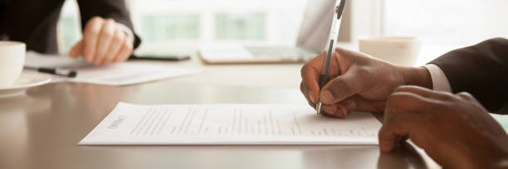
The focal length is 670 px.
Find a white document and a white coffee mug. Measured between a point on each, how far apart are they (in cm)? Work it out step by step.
White document: pixel (230, 125), depth ≈ 70.9 cm
White coffee mug: pixel (392, 49), depth ≈ 96.4 cm
Difference in the image plane ≈ 24.2 cm
Depth difference = 96.4 − 70.9 = 25.5 cm
Straight-line distance = √(difference in the image plane² + depth difference²) = √(24.2² + 25.5²) = 35.2 cm
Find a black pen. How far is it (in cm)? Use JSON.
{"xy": [56, 71], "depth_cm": 103.8}
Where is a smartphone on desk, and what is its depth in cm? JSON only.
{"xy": [160, 57], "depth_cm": 123.3}
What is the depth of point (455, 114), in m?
0.596
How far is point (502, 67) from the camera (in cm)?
79.5
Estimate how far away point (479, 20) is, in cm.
159.4
